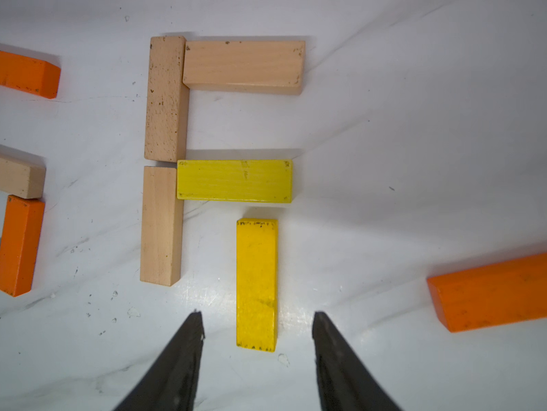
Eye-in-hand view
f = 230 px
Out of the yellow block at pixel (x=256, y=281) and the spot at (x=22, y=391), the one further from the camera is the spot at (x=22, y=391).
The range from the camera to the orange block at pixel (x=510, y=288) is 14.9 centimeters.
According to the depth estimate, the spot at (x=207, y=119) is 18.0 centimeters from the camera.
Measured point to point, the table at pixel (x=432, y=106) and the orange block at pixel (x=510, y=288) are 11.3 centimeters apart.
